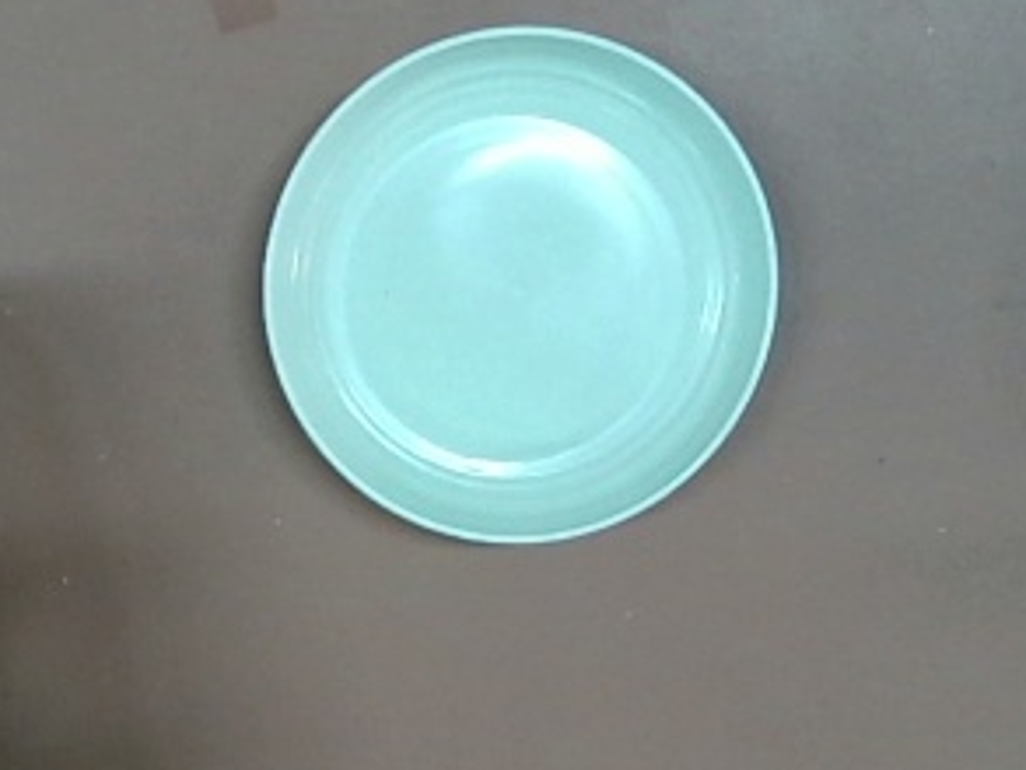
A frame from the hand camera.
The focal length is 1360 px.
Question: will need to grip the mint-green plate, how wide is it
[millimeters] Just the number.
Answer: 199

